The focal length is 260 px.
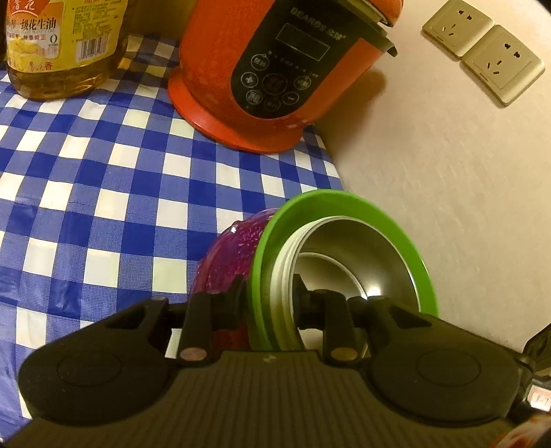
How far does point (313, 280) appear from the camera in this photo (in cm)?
18.6

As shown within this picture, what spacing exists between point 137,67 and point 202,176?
205 mm

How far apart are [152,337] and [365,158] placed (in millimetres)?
347

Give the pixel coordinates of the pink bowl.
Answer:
(234, 248)

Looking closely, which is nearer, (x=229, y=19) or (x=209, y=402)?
(x=209, y=402)

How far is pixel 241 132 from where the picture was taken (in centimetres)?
28.0

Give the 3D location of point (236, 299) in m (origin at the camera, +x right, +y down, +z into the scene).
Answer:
(-0.014, 0.035, 0.104)

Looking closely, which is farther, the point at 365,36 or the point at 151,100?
the point at 151,100

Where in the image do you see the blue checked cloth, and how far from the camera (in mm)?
[103,193], 186 mm

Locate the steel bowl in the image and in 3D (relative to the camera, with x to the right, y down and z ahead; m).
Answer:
(351, 258), at (0.062, 0.031, 0.183)

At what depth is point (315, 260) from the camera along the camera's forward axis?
0.184m

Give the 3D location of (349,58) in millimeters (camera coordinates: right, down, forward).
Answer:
(73, -145, 193)

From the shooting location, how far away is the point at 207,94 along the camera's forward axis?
0.243 meters

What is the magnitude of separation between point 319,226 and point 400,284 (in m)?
0.083

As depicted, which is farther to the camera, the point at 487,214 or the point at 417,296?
the point at 487,214

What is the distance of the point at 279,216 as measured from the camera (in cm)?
13.7

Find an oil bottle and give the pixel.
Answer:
(62,44)

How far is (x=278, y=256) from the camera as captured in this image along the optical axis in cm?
13.3

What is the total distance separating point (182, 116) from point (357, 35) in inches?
8.11

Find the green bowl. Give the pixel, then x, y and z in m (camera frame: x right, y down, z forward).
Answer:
(344, 203), at (0.052, -0.010, 0.173)

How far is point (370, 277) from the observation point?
0.182 meters

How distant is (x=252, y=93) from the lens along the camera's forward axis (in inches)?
8.61

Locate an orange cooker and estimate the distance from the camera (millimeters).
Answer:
(275, 69), 197 millimeters
